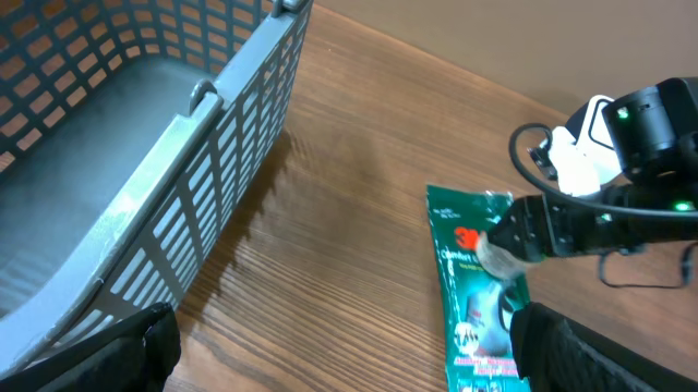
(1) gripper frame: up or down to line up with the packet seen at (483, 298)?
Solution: down
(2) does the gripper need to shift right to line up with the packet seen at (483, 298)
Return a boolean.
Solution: True
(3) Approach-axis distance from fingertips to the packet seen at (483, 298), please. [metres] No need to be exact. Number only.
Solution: 0.27
